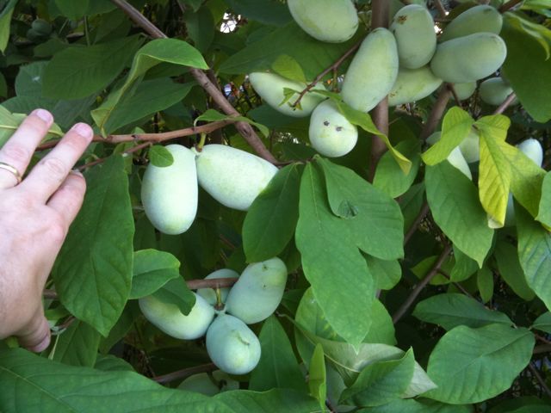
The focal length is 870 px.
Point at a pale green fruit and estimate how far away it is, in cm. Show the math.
Position in the image: (171, 192)
Endpoints: (165, 233), (178, 144)
Size in pixels = sqrt((178 - 165)**2 + (233 - 144)**2) = 90 px
Physical size ~ 9.0 cm
Depth = focal length * physical size / size in pixels = 870 * 9.0 / 90 = 87.0 cm
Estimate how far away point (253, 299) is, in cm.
94.1
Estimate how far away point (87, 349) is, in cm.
90.7
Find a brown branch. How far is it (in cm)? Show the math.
Position in the image: (422, 284)
Endpoints: (393, 323), (451, 244)
Size in pixels = sqrt((451 - 393)**2 + (323 - 244)**2) = 98 px
Physical size ~ 13.3 cm
Depth = focal length * physical size / size in pixels = 870 * 13.3 / 98 = 118.1 cm
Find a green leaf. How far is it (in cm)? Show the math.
Position in the image: (333, 261)
Endpoints: (306, 167), (359, 342)
Size in pixels = sqrt((359 - 306)**2 + (342 - 167)**2) = 183 px
Physical size ~ 18.6 cm
Depth = focal length * physical size / size in pixels = 870 * 18.6 / 183 = 88.4 cm
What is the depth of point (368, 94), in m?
0.939
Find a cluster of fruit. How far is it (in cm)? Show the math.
Position in the image: (225, 314)
Endpoints: (170, 335), (284, 288)
Size in pixels = sqrt((284 - 170)**2 + (335 - 288)**2) = 123 px
Physical size ~ 13.2 cm
Depth = focal length * physical size / size in pixels = 870 * 13.2 / 123 = 93.4 cm
